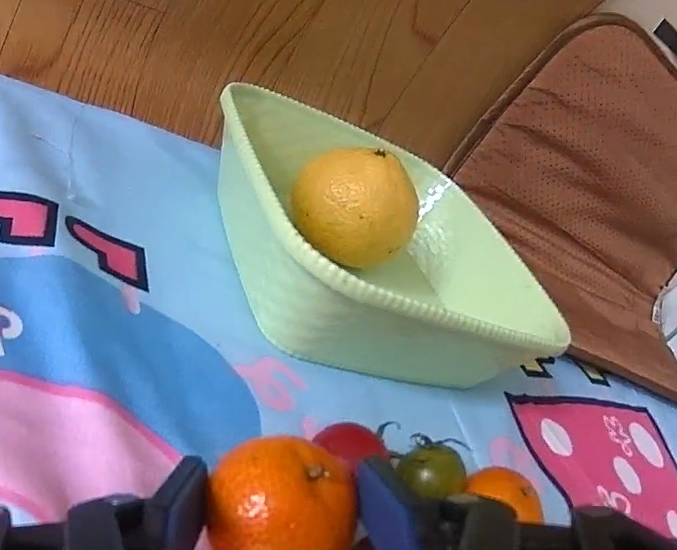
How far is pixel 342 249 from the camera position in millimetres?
296

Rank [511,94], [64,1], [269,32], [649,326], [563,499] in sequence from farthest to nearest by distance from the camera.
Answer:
[649,326] > [511,94] > [269,32] > [64,1] > [563,499]

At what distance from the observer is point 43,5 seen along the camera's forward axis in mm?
310

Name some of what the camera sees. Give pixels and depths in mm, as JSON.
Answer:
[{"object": "orange", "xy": [282, 525], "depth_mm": 128}, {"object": "brown cushion", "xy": [605, 194], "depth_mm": 521}, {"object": "pale green basket", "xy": [442, 333], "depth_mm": 234}]

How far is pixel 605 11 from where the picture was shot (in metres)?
0.416

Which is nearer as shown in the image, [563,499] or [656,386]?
[563,499]

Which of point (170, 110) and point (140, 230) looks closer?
point (140, 230)

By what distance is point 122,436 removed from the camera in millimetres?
166

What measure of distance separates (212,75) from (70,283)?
0.732 feet

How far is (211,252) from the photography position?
0.268 metres

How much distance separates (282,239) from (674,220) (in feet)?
1.740

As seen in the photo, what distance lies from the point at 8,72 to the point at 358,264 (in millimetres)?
222

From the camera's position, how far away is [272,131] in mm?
334

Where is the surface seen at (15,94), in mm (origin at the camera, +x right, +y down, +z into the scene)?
(-164, -97, 273)

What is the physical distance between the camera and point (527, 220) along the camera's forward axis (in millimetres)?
519

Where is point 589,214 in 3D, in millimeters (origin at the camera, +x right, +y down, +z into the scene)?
(236, -60, 539)

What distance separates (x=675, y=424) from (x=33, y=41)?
0.563 metres

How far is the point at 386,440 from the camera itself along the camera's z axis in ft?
0.778
